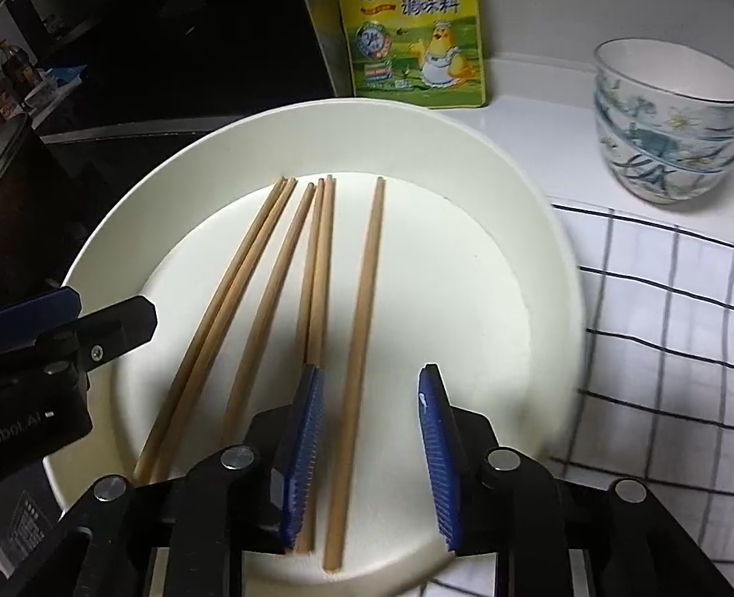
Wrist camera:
> Given the checked cloth at (710, 330) and point (372, 74), return the one closer to the camera.
the checked cloth at (710, 330)
> Quick one: depth of point (241, 333)?
0.242 m
> Tell me which of point (715, 407) and point (180, 184) sits nearer to the lens.
point (715, 407)
> Tell me which of point (730, 294) and point (268, 51) is more distant from the lens.
point (268, 51)
> What's the depth to point (294, 213)?
0.285 m
